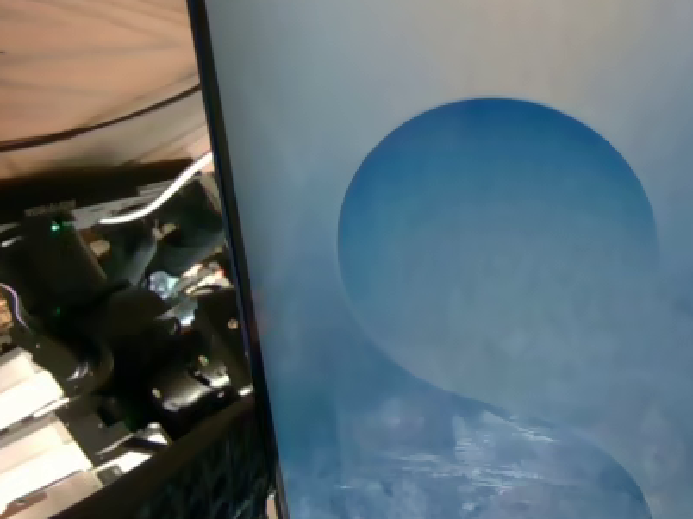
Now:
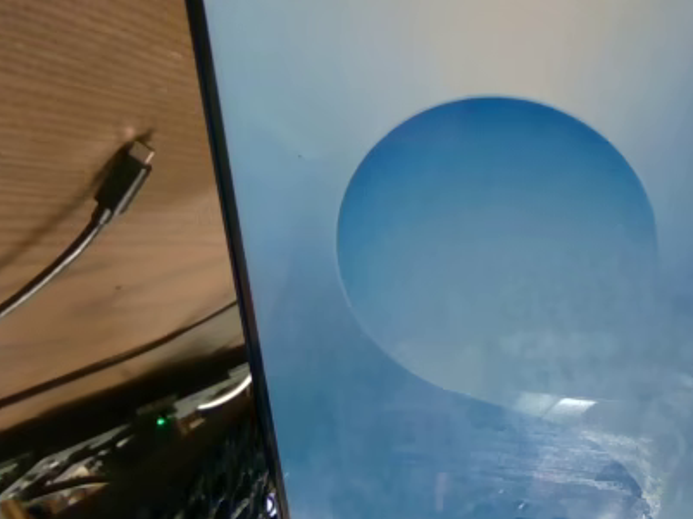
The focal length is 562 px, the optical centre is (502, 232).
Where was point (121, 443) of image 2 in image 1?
[6, 243]
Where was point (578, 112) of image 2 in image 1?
moved
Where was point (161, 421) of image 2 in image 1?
[55, 227]
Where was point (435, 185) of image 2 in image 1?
moved
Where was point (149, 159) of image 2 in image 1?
out of view
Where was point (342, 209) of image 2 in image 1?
moved
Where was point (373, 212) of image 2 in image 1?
moved
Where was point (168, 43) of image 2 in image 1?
out of view
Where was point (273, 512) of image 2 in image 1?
moved
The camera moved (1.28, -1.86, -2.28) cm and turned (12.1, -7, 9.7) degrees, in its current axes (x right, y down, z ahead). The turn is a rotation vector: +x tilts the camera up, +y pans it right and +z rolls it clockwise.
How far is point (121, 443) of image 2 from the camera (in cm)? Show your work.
Same point in image 1: (6, 243)
Lens distortion: too large to triangulate
Estimated depth ~ 47.3 cm
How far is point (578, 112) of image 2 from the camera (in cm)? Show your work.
Same point in image 1: it moved, so can't triangulate
Estimated depth ~ 6.9 cm
